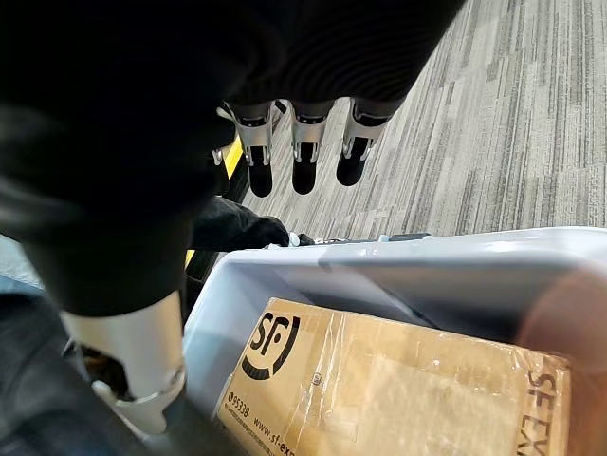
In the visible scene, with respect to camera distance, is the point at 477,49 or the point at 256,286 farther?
the point at 477,49

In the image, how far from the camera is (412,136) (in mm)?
898

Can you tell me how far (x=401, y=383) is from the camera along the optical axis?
0.174 m

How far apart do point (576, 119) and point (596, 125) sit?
0.042 metres

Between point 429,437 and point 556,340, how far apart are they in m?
0.077

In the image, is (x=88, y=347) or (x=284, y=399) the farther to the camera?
(x=284, y=399)

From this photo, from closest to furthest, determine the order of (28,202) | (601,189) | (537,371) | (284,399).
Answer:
(28,202) → (537,371) → (284,399) → (601,189)

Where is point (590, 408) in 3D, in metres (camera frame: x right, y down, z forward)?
(0.126, 0.069, 0.122)

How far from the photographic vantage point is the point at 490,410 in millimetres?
139

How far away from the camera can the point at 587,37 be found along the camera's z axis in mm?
632

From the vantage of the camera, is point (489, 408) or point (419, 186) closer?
point (489, 408)

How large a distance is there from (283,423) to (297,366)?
0.041 metres

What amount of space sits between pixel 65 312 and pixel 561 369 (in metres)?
0.180

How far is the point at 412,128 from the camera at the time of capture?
0.913 metres

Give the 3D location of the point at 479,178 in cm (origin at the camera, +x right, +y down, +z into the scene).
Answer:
(42.9, -14.6, 67.8)

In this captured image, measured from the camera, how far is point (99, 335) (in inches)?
2.51

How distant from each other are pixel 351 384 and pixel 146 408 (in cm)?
15.2

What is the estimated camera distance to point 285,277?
0.281 m

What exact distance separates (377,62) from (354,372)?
0.605 ft

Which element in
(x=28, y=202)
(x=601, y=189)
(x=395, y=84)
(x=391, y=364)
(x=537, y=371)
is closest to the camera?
(x=28, y=202)

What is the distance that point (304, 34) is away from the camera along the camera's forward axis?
6.0 centimetres

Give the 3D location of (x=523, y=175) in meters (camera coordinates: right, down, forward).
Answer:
(0.473, -0.136, 0.607)

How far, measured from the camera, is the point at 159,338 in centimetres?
7.0
